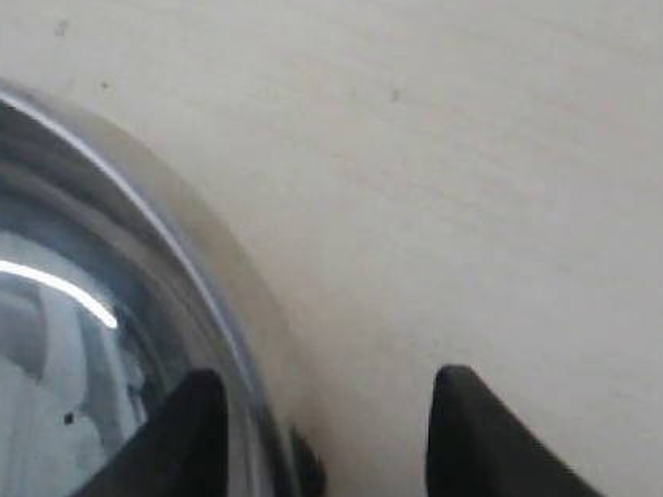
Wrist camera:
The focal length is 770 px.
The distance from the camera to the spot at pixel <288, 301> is 16.0 cm.
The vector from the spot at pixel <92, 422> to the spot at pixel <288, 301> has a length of 4.7 cm.
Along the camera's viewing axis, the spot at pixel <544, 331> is 14.7 cm out.
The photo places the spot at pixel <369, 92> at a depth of 15.5 cm.
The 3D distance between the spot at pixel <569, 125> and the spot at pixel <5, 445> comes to 12.9 cm.
